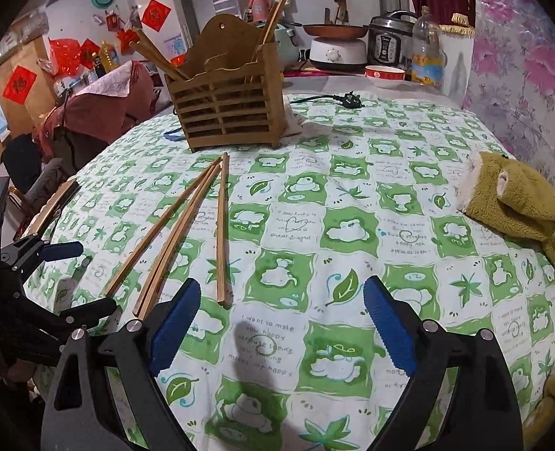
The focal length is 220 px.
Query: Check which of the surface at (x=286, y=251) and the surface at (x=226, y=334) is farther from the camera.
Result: Probably the surface at (x=286, y=251).
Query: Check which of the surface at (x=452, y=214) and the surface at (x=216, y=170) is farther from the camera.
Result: Probably the surface at (x=216, y=170).
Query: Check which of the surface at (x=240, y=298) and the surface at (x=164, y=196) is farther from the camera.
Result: Probably the surface at (x=164, y=196).
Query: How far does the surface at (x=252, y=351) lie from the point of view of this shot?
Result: It's about 11.4cm away.
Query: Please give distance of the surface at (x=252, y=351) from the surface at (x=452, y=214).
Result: I'd say 19.6cm.
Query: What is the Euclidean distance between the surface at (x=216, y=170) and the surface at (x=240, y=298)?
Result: Straight line: 16.5cm.
